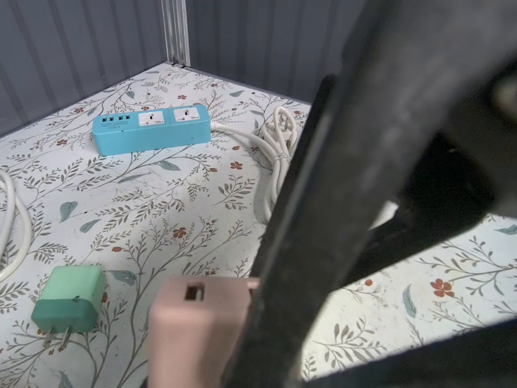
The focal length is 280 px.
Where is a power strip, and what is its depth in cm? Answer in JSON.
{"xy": [162, 128], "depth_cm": 37.7}
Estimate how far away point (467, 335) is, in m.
0.046
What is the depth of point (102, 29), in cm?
51.8
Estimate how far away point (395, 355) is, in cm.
5.2
